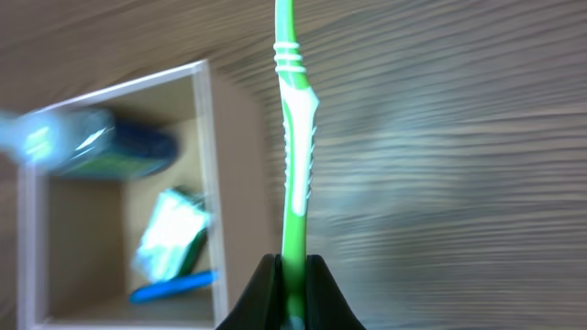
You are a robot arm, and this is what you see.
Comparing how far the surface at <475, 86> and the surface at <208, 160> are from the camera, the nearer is the surface at <208, 160>.
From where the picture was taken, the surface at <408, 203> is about 10.1 in away.
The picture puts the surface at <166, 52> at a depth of 14.0 in.
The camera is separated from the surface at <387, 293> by 10.0 in.
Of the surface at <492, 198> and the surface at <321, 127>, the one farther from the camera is the surface at <321, 127>.
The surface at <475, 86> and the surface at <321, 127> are 5.3 in apart.
